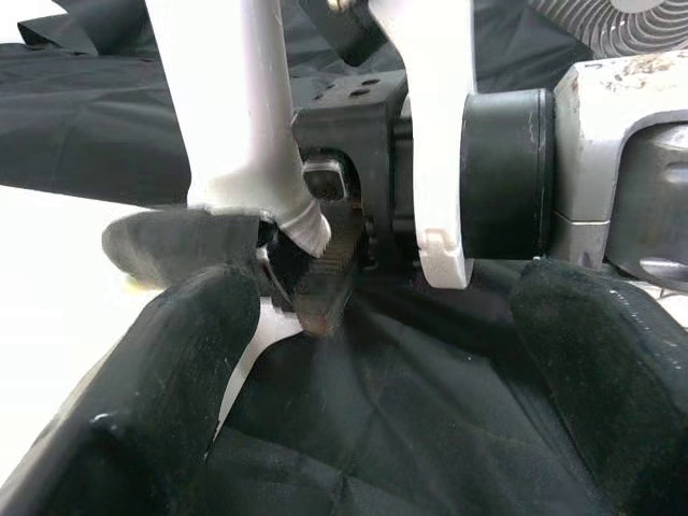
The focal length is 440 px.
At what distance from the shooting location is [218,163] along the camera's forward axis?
14.0 centimetres

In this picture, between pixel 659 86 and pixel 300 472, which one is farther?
pixel 300 472

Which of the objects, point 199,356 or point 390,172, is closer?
point 199,356

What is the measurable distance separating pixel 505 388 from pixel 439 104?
0.361ft

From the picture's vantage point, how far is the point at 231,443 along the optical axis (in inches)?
5.77

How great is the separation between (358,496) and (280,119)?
12.1 centimetres

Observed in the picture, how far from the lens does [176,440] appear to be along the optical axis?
0.208 ft

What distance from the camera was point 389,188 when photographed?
11.0cm

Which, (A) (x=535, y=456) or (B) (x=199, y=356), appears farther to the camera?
(A) (x=535, y=456)

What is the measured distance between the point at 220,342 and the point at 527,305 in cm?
6.1

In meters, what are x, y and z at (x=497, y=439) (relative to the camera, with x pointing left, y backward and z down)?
(-0.051, -0.146, 0.061)

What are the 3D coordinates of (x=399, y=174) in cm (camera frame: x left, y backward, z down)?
(-1.3, -11.0, -2.1)

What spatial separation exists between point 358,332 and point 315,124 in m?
0.092

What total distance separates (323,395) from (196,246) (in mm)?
77

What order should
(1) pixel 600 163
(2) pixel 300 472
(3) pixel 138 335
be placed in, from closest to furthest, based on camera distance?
(3) pixel 138 335 < (1) pixel 600 163 < (2) pixel 300 472

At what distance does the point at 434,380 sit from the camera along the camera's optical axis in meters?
0.165

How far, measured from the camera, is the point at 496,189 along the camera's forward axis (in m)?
0.102

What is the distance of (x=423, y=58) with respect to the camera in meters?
0.093

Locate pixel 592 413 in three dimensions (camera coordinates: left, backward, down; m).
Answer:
(-0.041, -0.072, 0.026)

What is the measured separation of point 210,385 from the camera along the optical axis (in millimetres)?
76

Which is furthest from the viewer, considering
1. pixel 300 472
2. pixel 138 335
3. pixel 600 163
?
pixel 300 472

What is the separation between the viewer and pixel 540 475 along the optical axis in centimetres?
13.7
